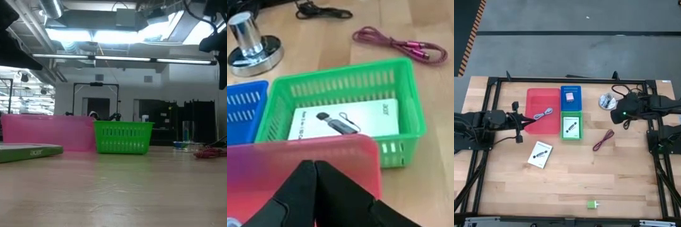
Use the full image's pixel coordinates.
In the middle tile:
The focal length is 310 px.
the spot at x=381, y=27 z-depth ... 51.3 cm
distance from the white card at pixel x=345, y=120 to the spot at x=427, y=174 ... 9.9 cm
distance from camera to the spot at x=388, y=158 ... 28.9 cm
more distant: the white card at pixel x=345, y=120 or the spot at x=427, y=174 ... the white card at pixel x=345, y=120
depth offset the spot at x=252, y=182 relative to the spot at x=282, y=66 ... -18.6 cm
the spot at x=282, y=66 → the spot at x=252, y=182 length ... 23.6 cm
